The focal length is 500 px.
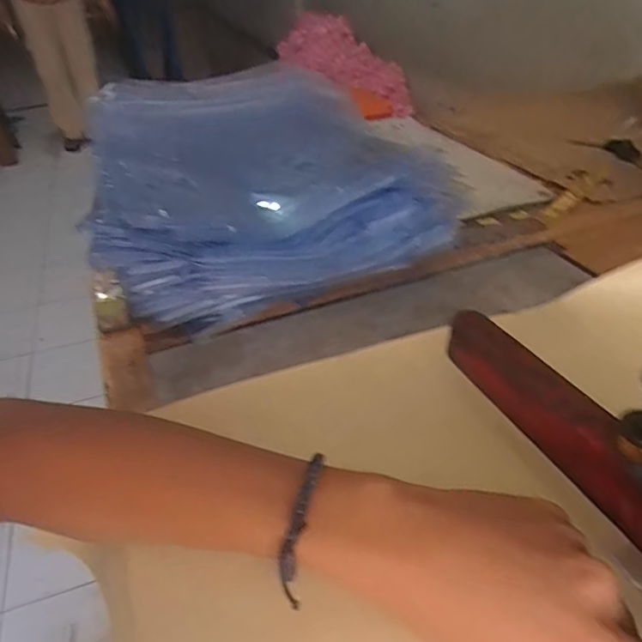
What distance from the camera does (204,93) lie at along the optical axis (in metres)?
0.599

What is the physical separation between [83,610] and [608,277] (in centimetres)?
120.3

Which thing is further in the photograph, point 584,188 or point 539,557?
point 584,188

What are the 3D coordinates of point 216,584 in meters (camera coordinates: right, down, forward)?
(-0.051, 0.129, 0.247)

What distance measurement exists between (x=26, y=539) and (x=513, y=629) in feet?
4.080

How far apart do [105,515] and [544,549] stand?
0.209 metres

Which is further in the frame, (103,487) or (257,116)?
(257,116)

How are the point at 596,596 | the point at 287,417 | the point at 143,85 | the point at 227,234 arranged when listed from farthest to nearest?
1. the point at 143,85
2. the point at 227,234
3. the point at 287,417
4. the point at 596,596

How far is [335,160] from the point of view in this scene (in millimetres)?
533

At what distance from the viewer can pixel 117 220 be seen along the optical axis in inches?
15.54

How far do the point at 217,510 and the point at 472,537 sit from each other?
0.389 ft

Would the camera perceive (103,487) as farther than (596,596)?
Yes

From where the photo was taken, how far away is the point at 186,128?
57.4 centimetres

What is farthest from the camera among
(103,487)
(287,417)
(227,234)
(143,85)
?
(143,85)

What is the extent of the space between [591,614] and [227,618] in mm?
157

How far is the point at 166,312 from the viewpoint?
39.4 centimetres

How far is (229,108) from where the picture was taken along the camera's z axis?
0.610 m

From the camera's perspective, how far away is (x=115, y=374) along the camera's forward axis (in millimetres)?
375

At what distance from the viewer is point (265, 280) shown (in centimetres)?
41.9

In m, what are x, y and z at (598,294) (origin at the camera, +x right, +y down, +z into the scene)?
(0.233, -0.022, 0.422)

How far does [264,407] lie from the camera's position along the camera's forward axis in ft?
1.163

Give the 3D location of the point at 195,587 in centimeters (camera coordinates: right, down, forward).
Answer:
(-6.2, 13.1, 24.7)

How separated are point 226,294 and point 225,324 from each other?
0.083 feet
